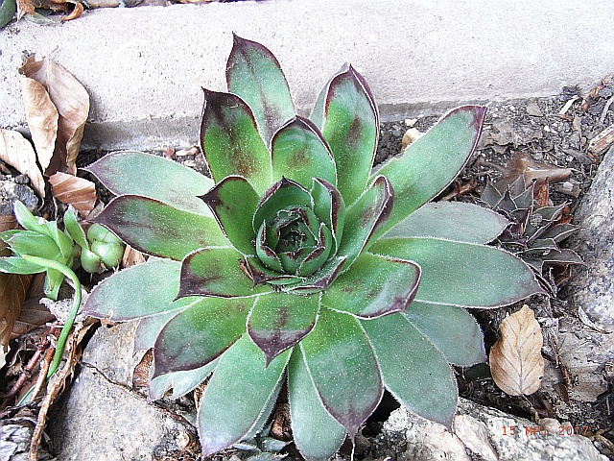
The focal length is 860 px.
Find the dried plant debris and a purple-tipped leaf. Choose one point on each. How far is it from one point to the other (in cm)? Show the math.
Dried plant debris: at (54, 113), depth ≈ 42.0 cm
Purple-tipped leaf: at (463, 271), depth ≈ 32.6 cm
Gap in the image plane ≈ 19.8 cm
Depth gap = 42.0 − 32.6 = 9.4 cm
Distance = √(gap in the image plane² + depth gap²) = √(19.8² + 9.4²) = 21.9 cm
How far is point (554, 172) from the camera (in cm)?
41.7
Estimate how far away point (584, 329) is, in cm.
37.8
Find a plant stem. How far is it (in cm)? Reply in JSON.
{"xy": [71, 314], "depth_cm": 39.7}
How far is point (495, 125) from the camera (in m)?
0.434
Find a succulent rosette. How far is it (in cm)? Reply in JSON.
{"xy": [304, 259], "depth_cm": 31.1}
